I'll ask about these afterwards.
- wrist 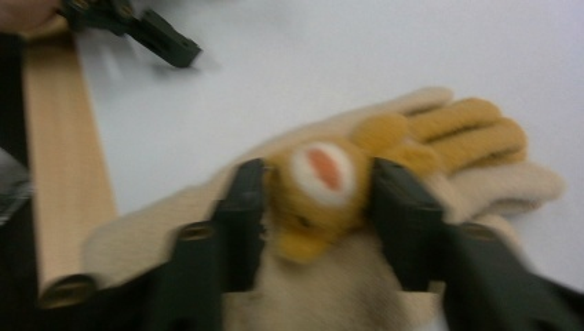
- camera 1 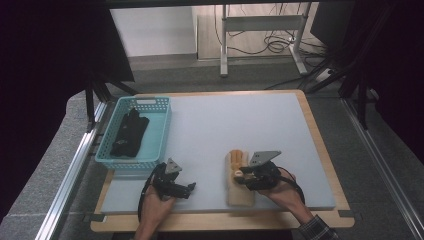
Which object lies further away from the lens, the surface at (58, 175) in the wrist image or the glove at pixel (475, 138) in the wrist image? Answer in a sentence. Between the surface at (58, 175) in the wrist image and the glove at pixel (475, 138) in the wrist image, the object deeper in the scene is the surface at (58, 175) in the wrist image.
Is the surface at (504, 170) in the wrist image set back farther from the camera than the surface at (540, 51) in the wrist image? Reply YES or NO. NO
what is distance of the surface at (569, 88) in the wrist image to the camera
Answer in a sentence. The surface at (569, 88) in the wrist image lies at roughly 18.9 centimeters from the camera.
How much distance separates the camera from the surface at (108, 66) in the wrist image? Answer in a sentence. The surface at (108, 66) in the wrist image appears at a camera distance of 21.3 centimeters.
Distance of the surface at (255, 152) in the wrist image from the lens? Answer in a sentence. Seen from the camera, the surface at (255, 152) in the wrist image lies at a depth of 17.0 centimeters.
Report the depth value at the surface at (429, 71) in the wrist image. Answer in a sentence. The depth at the surface at (429, 71) in the wrist image is 20.1 centimeters.
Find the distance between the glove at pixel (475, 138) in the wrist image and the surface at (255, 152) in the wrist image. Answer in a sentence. A straight line from the glove at pixel (475, 138) in the wrist image to the surface at (255, 152) in the wrist image would be 10.8 centimeters long.
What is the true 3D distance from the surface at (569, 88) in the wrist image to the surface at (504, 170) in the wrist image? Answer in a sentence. The vector from the surface at (569, 88) in the wrist image to the surface at (504, 170) in the wrist image has a length of 12.1 centimeters.
